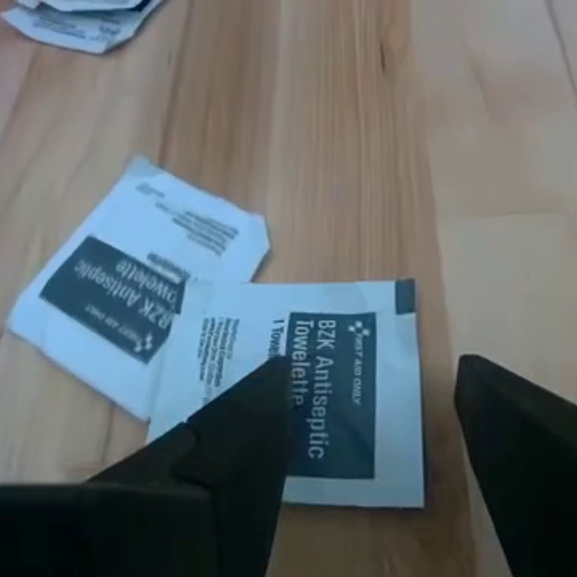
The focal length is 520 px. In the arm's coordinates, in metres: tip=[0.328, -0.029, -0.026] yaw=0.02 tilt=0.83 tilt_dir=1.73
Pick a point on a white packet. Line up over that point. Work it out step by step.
White packet: at (162, 234)
Going straight down, the gripper lands at: (380, 387)
Offset right in the picture ≈ -0.054 m
Offset up in the picture ≈ 0.042 m
Picture right, in the arm's axes = (cos(yaw), sin(yaw)) = (cos(0.02), sin(0.02)) = (1.000, 0.020)
Picture up, in the arm's axes = (-sin(yaw), cos(yaw)) = (-0.020, 1.000)
Move = offset right · picture right + offset up · picture up = -0.054 · (1.000, 0.020) + 0.042 · (-0.020, 1.000) = (-0.055, 0.041) m
New position = tip + move = (0.328, -0.029) + (-0.055, 0.041) = (0.273, 0.012) m
Distance to move = √((-0.055)² + 0.041²) = 0.069 m
Lined up before the move (within 0.02 m)? 0.069 ≥ 0.02, so no
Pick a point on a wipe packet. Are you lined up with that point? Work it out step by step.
Wipe packet: at (92, 32)
Going straight down, the gripper lands at: (380, 387)
Offset right in the picture ≈ -0.090 m
Offset up in the picture ≈ 0.121 m
Picture right, in the arm's axes = (cos(yaw), sin(yaw)) = (cos(0.02), sin(0.02)) = (1.000, 0.020)
Picture up, in the arm's axes = (-sin(yaw), cos(yaw)) = (-0.020, 1.000)
Move = offset right · picture right + offset up · picture up = -0.090 · (1.000, 0.020) + 0.121 · (-0.020, 1.000) = (-0.092, 0.119) m
New position = tip + move = (0.328, -0.029) + (-0.092, 0.119) = (0.236, 0.090) m
Distance to move = √((-0.092)² + 0.119²) = 0.150 m
Lined up (within 0.02 m)? 0.150 ≥ 0.02, so no
